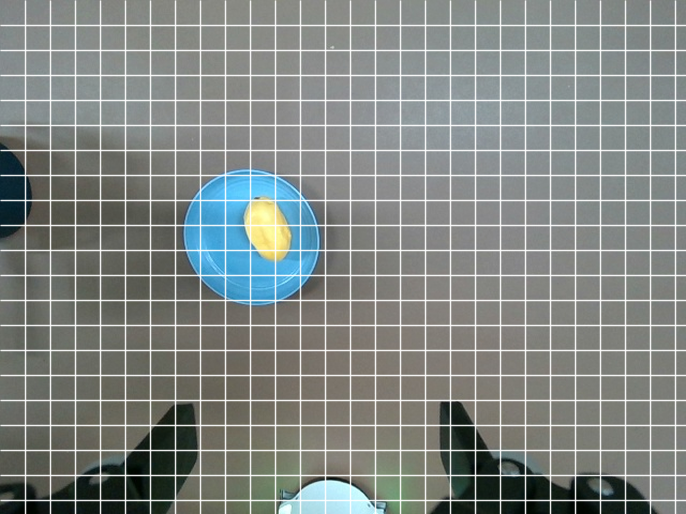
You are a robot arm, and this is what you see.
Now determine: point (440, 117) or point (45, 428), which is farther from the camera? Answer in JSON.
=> {"result": "point (45, 428)"}
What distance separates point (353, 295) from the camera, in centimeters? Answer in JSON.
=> {"result_cm": 62.3}
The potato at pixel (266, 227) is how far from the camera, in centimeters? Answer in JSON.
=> {"result_cm": 54.0}
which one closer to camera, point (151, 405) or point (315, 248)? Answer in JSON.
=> {"result": "point (315, 248)"}
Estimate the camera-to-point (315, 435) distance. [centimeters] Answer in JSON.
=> {"result_cm": 68.5}
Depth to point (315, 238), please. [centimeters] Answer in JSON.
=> {"result_cm": 58.3}
